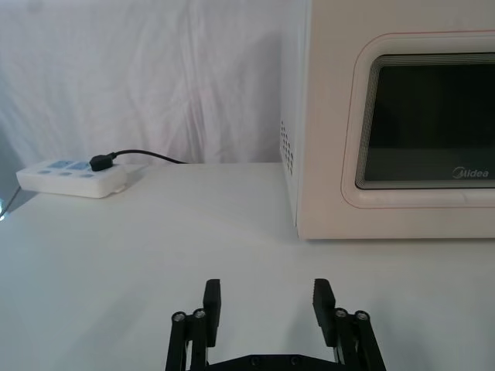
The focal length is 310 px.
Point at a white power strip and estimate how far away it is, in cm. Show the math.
Position in the image: (73, 178)
Edge pixels: (16, 173), (126, 183)
Span in pixels = sqrt((126 - 16)**2 + (183 - 173)**2) = 110 px
True span ~ 18.1 cm
Distance from the camera = focal length * true span / span in pixels = 310 * 18.1 / 110 = 51.0 cm
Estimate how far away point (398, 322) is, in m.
0.243
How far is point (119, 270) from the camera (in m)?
0.317
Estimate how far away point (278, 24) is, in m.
0.547
